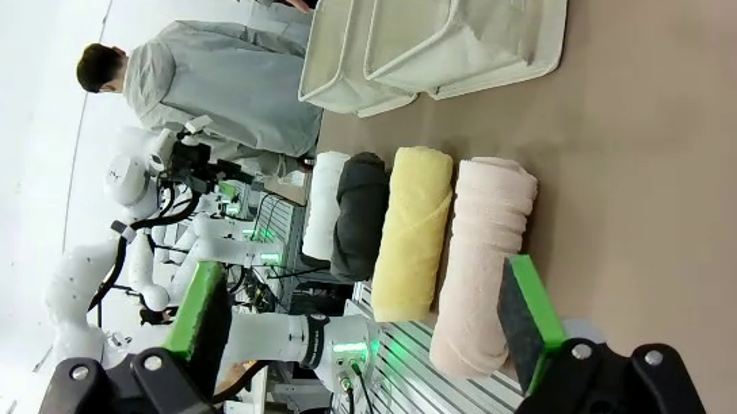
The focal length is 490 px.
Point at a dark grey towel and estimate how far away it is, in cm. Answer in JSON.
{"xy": [362, 192], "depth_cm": 78.1}
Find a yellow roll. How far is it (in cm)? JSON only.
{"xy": [419, 206], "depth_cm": 59.2}
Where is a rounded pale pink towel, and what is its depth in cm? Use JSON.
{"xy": [497, 192], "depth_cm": 44.7}
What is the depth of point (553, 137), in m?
0.471
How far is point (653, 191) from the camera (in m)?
0.344
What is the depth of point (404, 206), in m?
0.601
